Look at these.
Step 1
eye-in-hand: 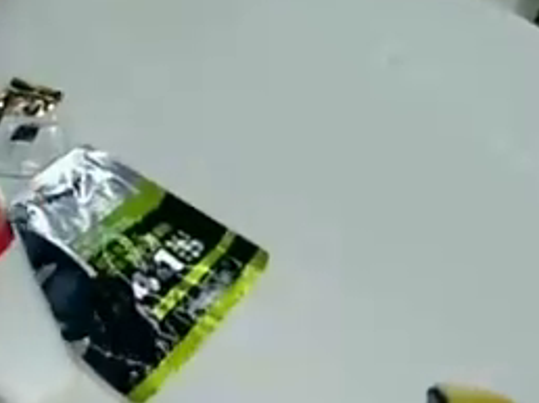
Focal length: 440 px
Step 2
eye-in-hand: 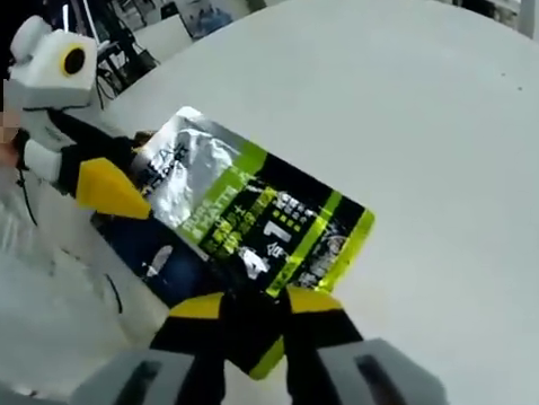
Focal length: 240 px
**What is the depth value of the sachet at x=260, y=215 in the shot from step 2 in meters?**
0.134 m

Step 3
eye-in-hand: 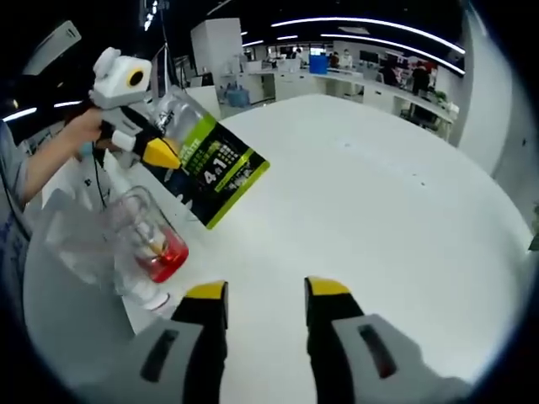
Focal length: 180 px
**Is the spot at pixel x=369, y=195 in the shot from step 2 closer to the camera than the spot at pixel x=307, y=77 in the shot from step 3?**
Yes

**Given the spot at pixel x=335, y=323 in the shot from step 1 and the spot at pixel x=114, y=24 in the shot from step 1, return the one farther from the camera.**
The spot at pixel x=114, y=24 in the shot from step 1

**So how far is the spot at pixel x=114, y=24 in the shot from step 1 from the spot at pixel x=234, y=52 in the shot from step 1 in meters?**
0.144 m

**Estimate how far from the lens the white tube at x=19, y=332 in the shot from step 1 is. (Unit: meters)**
0.125 m

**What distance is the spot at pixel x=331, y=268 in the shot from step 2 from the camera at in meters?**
0.125 m

